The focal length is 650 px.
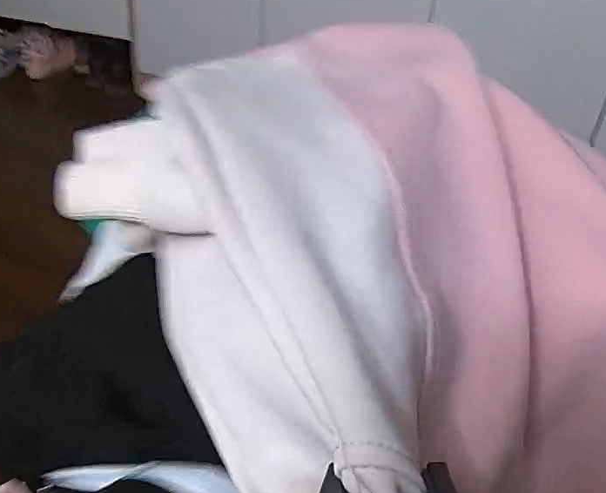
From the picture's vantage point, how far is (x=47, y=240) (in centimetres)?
142.8

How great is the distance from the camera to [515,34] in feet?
4.160

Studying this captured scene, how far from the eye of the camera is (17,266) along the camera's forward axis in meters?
1.366

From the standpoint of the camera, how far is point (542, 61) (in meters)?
1.280

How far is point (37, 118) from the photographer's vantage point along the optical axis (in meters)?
1.793

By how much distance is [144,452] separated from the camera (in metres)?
0.246

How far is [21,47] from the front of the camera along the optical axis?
194.1 centimetres

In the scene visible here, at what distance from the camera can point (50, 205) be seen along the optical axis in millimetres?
1513
